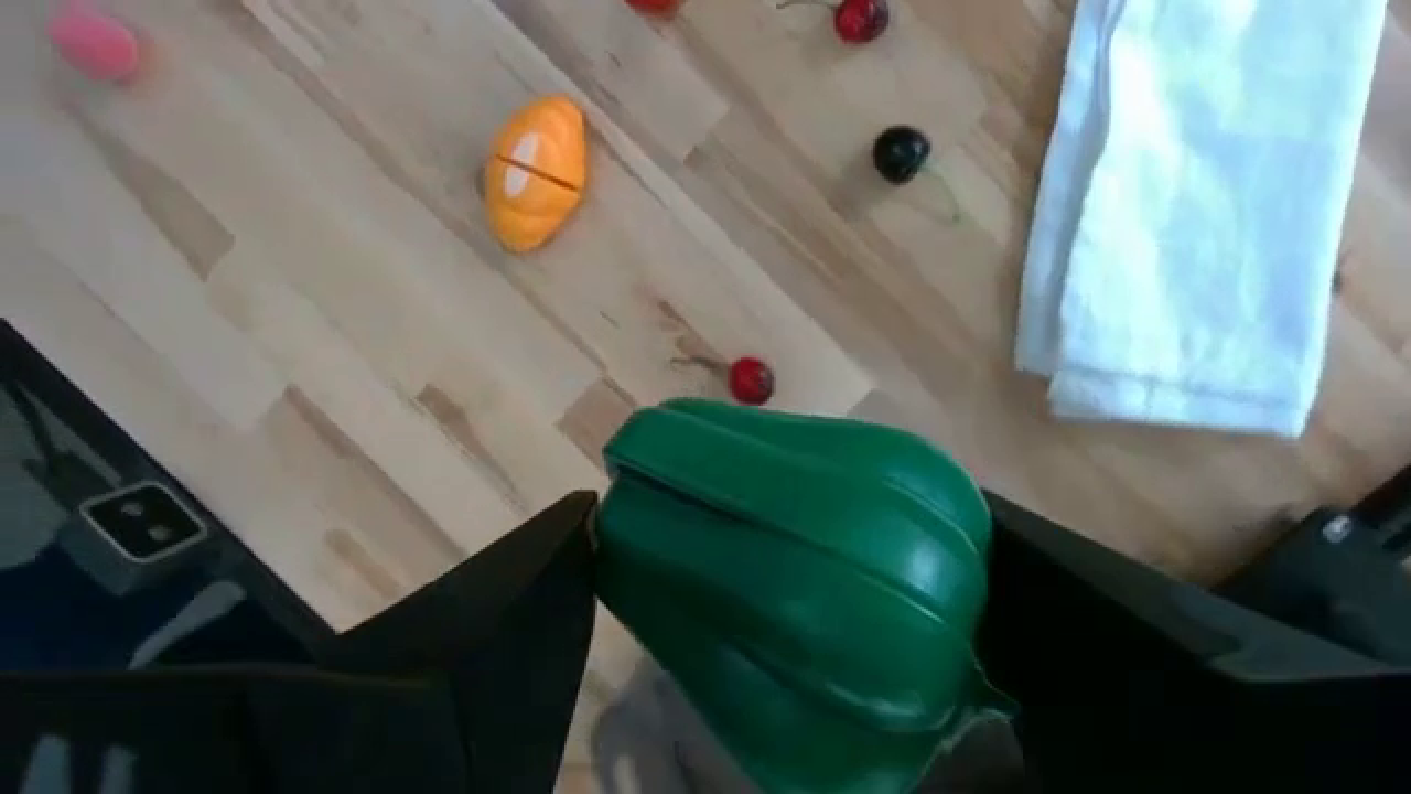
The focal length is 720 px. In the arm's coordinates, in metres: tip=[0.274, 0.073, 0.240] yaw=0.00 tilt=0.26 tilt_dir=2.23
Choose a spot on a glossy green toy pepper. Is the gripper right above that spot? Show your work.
Glossy green toy pepper: pixel (796, 526)
Going straight down, the gripper lands at: (788, 520)
Error right in the image ≈ 0.003 m
Error up in the image ≈ 0.008 m
Image right, in the arm's axes = (cos(yaw), sin(yaw)) = (cos(0.00), sin(0.00)) = (1.000, 0.000)
Image up, in the arm's axes = (-sin(yaw), cos(yaw)) = (0.000, 1.000)
Move = error right × image right + error up × image up = 0.003 × (1.000, 0.000) + 0.008 × (0.000, 1.000) = (0.003, 0.008) m
Goal = tip + move = (0.274, 0.073) + (0.003, 0.008) = (0.277, 0.081) m
Distance to move = √(0.003² + 0.008²) = 0.009 m
Lined up (within 0.02 m)? 0.009 < 0.02, so yes
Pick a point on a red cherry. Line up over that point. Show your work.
Red cherry: pixel (752, 376)
Going straight down, the gripper lands at: (788, 520)
Error right in the image ≈ -0.033 m
Error up in the image ≈ -0.006 m, after correcting for the viewing angle (in raw pixels, the point is above the landing spot)
Image right, in the arm's axes = (cos(yaw), sin(yaw)) = (cos(0.00), sin(0.00)) = (1.000, 0.000)
Image up, in the arm's axes = (-sin(yaw), cos(yaw)) = (0.000, 1.000)
Move = error right × image right + error up × image up = -0.033 × (1.000, 0.000) + (-0.006) × (0.000, 1.000) = (-0.033, -0.006) m
Goal = tip + move = (0.274, 0.073) + (-0.033, -0.006) = (0.241, 0.067) m
Distance to move = √((-0.033)² + (-0.006)²) = 0.034 m
Already lined up (within 0.02 m)? 0.034 ≥ 0.02, so no
